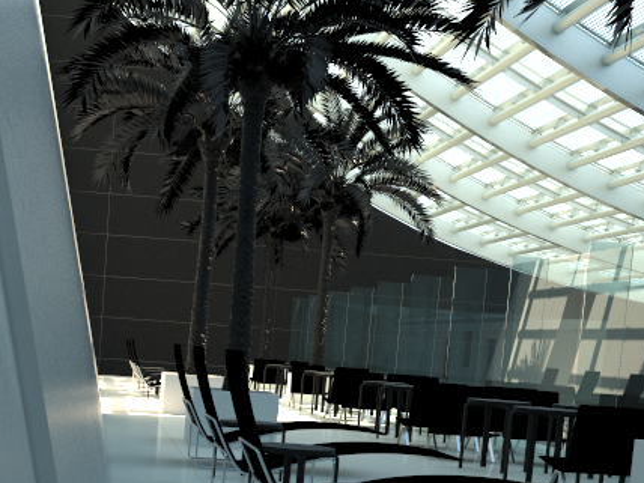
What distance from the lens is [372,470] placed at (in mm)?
13470

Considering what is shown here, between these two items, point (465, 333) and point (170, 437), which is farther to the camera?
point (465, 333)

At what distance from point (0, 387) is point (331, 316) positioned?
31.6 m

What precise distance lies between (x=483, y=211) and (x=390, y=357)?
9036mm

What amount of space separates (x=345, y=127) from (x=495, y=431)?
42.0 feet

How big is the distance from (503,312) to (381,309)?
265 inches

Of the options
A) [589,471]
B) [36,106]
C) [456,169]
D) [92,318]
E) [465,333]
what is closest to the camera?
[36,106]

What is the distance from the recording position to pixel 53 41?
4002cm

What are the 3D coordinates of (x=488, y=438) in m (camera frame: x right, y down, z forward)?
(1.89, 2.23, 15.06)

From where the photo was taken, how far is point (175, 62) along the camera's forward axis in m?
22.1

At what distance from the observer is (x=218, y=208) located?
38.6 meters

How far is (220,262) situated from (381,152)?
12432 mm

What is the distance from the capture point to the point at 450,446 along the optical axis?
18276 millimetres

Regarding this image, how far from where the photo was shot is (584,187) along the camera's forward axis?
29.1 m

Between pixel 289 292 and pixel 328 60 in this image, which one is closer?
pixel 328 60

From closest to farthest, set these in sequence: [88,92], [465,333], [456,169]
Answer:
[88,92] → [465,333] → [456,169]

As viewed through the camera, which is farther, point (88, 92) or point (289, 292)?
point (289, 292)

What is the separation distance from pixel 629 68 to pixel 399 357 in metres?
7.11

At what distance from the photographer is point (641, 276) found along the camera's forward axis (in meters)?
15.6

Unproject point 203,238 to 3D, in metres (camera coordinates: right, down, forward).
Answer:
(-1.90, -0.05, 21.49)

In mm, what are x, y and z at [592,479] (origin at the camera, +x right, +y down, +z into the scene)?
(2939, 2581, 14473)

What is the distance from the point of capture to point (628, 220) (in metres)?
33.3

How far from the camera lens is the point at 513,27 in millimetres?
22686
